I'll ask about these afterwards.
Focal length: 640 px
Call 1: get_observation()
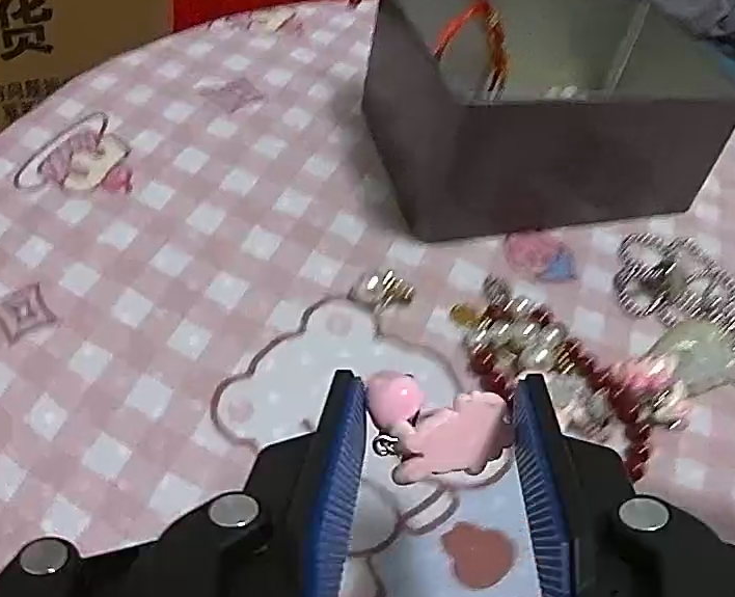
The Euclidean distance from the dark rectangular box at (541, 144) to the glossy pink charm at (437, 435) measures thirteen centimetres.
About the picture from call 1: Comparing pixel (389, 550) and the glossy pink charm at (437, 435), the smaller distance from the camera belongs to the glossy pink charm at (437, 435).
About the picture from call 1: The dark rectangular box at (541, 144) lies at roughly twenty-one centimetres from the camera.
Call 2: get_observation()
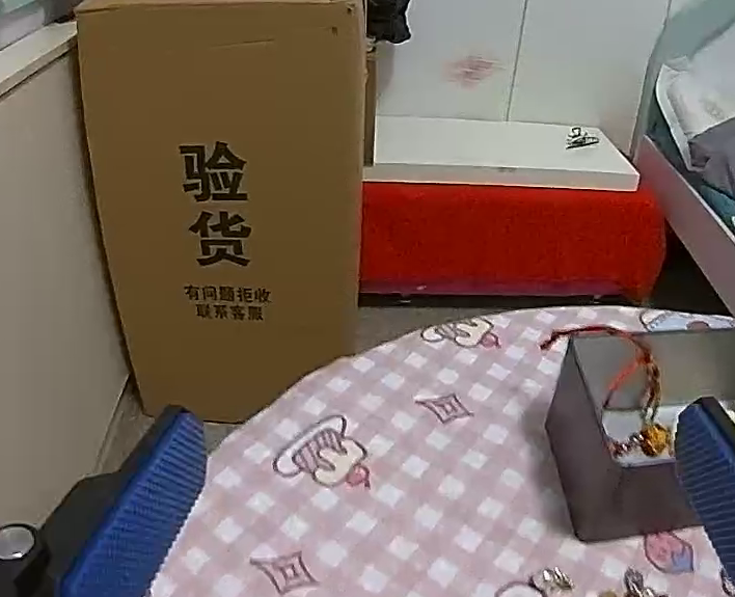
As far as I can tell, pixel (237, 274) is one hundred eight centimetres from the camera.
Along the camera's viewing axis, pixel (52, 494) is eighty-nine centimetres out.
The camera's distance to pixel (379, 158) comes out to one hundred forty-two centimetres.
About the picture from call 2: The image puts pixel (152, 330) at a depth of one hundred sixteen centimetres.
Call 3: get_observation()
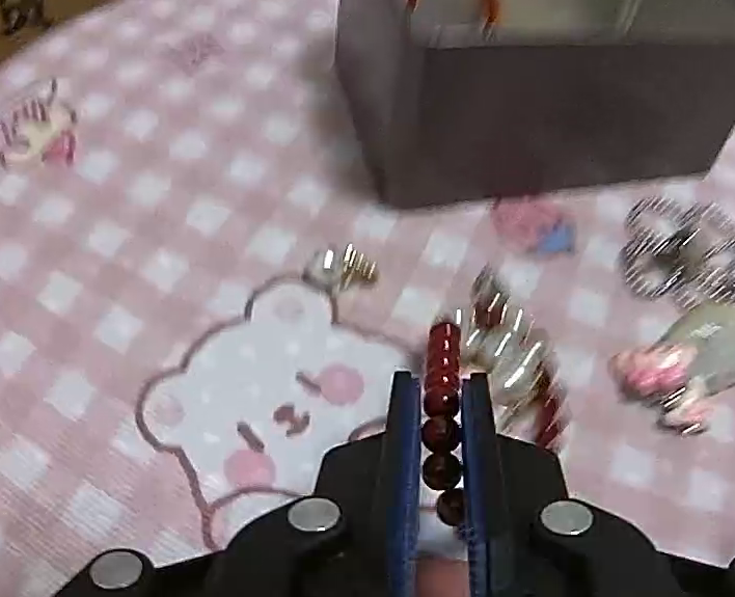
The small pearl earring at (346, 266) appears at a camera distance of nineteen centimetres.
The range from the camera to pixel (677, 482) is sixteen centimetres.
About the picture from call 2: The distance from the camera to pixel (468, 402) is thirty-nine centimetres.
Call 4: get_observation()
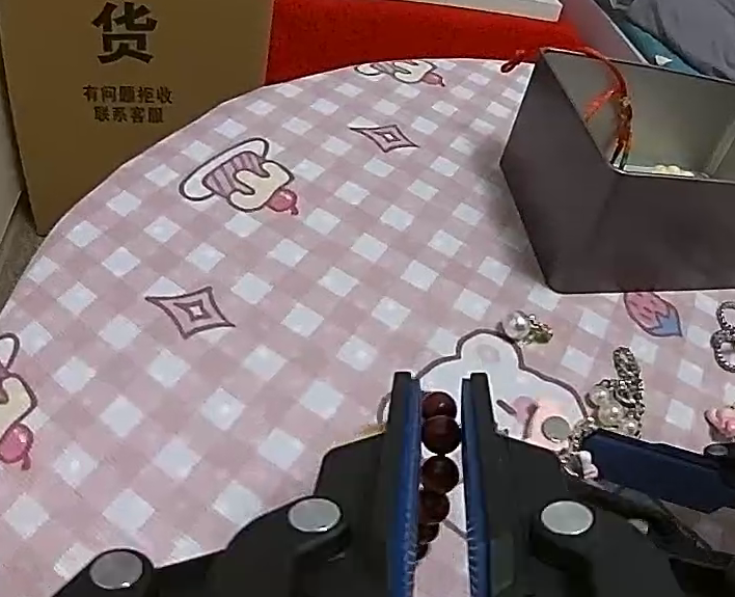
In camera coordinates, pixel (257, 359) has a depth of twenty-two centimetres.
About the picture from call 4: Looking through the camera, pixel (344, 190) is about twenty-nine centimetres away.
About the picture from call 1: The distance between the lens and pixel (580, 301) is twenty-three centimetres.
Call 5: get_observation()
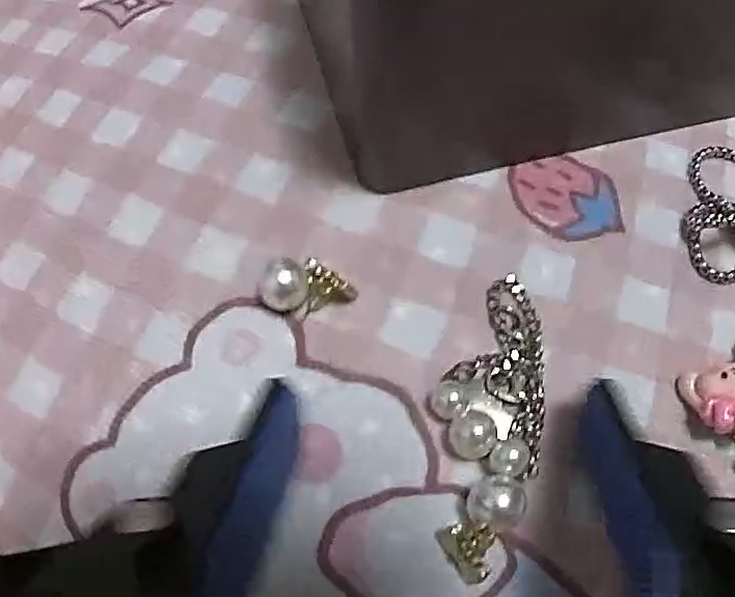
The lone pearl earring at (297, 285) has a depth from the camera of fourteen centimetres.
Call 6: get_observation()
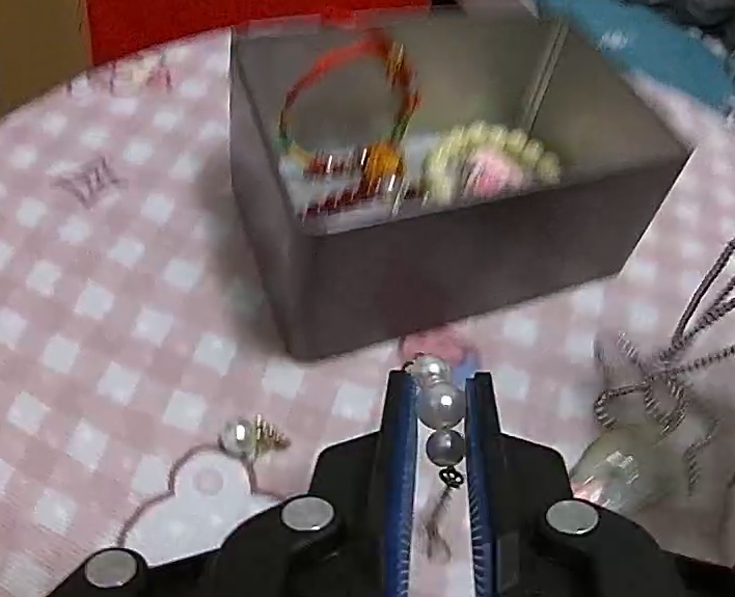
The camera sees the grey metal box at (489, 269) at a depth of twenty centimetres.
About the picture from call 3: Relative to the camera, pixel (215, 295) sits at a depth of eighteen centimetres.
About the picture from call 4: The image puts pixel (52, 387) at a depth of twenty centimetres.
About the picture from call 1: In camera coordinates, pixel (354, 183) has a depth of twenty-six centimetres.
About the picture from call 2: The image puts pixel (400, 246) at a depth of one hundred forty-five centimetres.
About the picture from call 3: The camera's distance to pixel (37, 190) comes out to twenty centimetres.
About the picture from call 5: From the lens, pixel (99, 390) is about thirteen centimetres away.
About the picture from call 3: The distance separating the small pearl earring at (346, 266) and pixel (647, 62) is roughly eleven centimetres.
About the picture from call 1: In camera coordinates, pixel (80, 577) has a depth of seven centimetres.
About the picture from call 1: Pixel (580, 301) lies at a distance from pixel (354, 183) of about ten centimetres.
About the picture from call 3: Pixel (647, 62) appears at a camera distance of seventeen centimetres.
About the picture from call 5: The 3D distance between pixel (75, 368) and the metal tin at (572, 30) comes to thirteen centimetres.
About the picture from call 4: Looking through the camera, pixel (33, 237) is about one hundred fourteen centimetres away.
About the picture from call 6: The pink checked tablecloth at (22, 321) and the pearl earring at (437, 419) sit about sixteen centimetres from each other.
